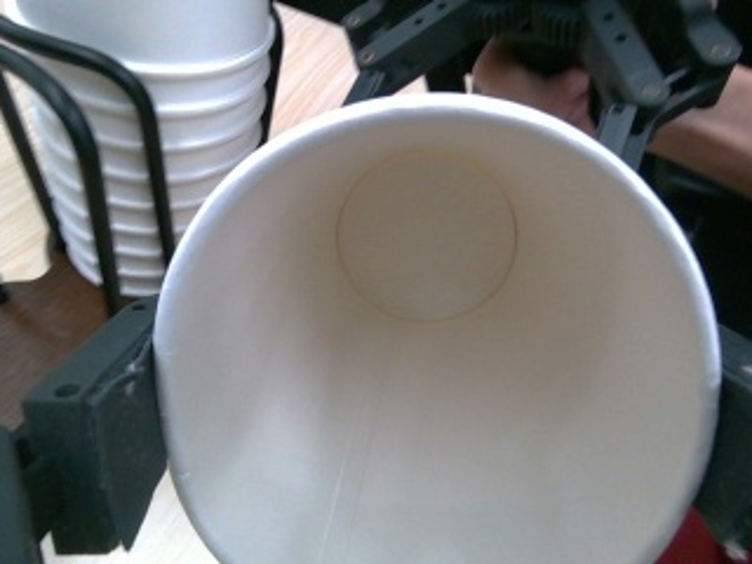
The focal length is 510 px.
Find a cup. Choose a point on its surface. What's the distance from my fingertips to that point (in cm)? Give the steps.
Where the fingertips would meet: at (394, 316), depth ≈ 11.4 cm
Cup: at (428, 353), depth ≈ 13.7 cm
Forward = object depth - fingertip depth = 13.7 - 11.4 = 2.3 cm
Right of the fingertips ≈ 1.1 cm
Down from the fingertips ≈ 1.2 cm
Straight-line distance = sqrt(forward^2 + right^2 + down^2) = sqrt(2.3^2 + 1.1^2 + 1.2^2) = 2.8 cm
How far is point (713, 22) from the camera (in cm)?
15.8
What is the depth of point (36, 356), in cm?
20.7
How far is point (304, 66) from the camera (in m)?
0.446
